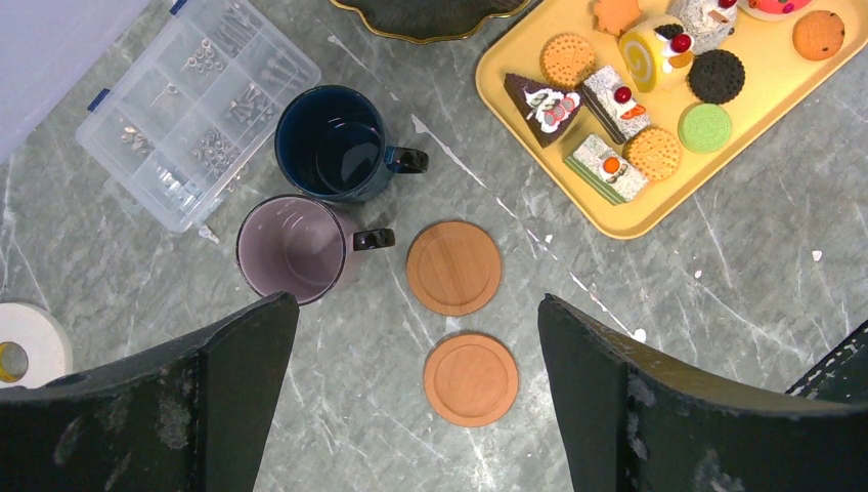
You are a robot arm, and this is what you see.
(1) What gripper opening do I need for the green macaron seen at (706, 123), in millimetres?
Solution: I'd estimate 47 millimetres.
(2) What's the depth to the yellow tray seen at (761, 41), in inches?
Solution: Its depth is about 15.8 inches.
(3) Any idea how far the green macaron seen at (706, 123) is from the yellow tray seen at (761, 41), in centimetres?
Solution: It comes to 9.1 centimetres.
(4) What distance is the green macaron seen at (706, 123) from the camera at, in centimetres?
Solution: The camera is 39.9 centimetres from the green macaron seen at (706, 123).
